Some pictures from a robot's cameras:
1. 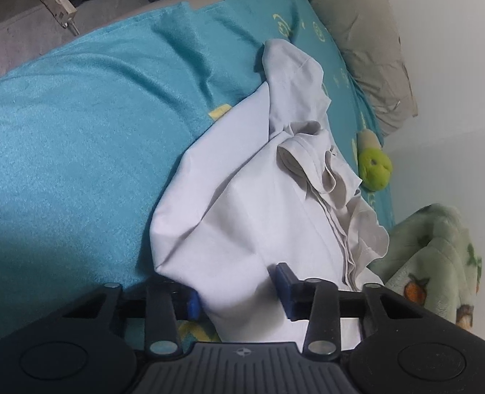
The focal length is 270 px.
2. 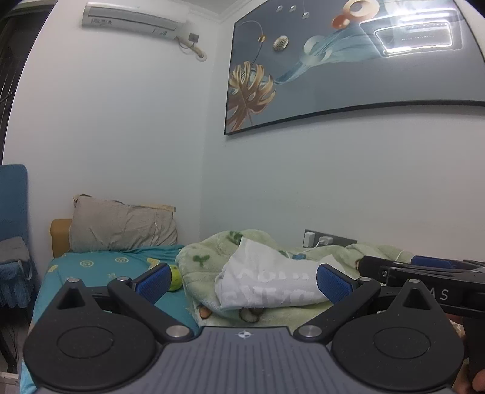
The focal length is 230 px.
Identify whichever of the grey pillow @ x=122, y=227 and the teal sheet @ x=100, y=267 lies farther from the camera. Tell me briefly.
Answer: The more distant is the grey pillow.
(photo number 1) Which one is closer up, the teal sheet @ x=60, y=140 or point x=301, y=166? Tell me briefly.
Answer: Should be the teal sheet @ x=60, y=140.
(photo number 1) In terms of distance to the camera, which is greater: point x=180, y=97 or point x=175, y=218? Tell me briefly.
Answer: It's point x=180, y=97.
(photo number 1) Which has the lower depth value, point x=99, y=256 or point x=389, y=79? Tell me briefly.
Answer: That's point x=99, y=256.
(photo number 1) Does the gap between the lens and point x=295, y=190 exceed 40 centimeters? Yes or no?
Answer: no
